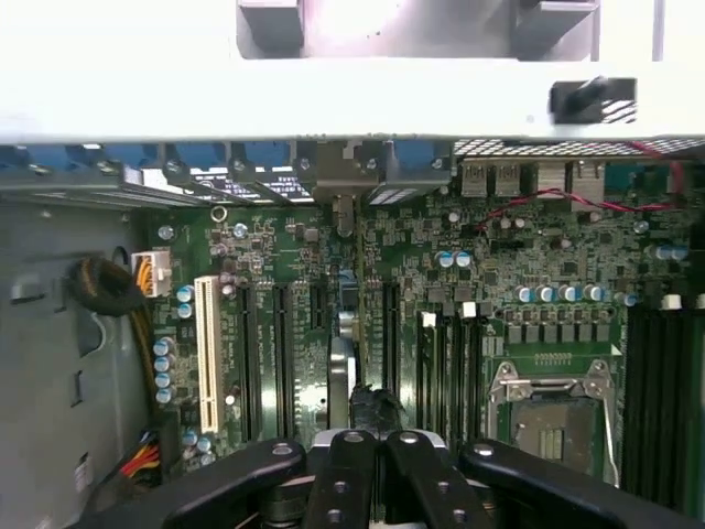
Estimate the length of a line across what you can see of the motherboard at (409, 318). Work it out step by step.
True size ≈ 27.4 cm
Edge pixels: (152, 311), (626, 325)
Apparent size = √((626 - 152)² + (325 - 311)²) = 474 px
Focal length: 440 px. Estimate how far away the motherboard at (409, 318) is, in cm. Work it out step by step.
Distance = focal length · true size / apparent size = 440 · 27.4 / 474 = 25.4 cm
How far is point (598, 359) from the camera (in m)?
0.253
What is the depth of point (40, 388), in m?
0.166
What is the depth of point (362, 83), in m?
0.092
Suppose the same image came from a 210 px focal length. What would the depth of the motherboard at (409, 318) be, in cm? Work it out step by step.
Distance = focal length · true size / apparent size = 210 · 27.4 / 474 = 12.1 cm
